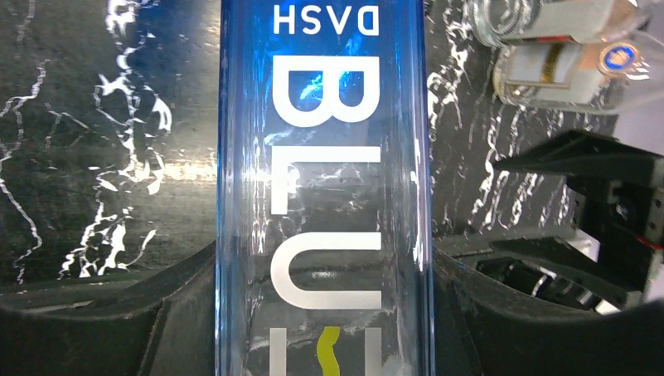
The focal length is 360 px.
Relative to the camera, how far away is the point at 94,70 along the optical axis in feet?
0.83

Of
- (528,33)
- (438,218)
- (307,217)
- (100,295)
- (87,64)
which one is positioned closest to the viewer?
(307,217)

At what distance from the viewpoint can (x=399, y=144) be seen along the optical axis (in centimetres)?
9.7

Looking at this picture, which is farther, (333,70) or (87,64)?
(87,64)

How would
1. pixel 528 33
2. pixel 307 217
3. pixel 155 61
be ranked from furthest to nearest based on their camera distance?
pixel 528 33
pixel 155 61
pixel 307 217

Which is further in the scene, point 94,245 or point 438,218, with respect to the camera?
point 438,218

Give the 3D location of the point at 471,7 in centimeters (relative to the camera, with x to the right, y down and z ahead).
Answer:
(16.6, -21.5, 42.4)

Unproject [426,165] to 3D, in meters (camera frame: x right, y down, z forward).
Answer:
(0.026, -0.006, 0.099)

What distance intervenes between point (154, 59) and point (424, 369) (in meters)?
0.28

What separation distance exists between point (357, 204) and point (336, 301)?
2.6cm

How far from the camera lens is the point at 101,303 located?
7.0 cm

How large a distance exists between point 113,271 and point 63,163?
3.82 inches

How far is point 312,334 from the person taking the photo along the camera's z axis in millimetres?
93

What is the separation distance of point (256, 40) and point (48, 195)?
0.833ft

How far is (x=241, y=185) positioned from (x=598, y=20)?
43.7cm

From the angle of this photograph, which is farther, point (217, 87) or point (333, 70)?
point (217, 87)

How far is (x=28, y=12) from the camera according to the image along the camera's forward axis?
228 mm

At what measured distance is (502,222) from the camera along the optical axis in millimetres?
591

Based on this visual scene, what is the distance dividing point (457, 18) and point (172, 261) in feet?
1.33

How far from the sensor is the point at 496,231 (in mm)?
588

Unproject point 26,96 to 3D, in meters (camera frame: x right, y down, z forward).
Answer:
(-0.207, -0.062, 0.239)

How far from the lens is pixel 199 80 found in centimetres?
29.3

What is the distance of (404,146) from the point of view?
0.10 m
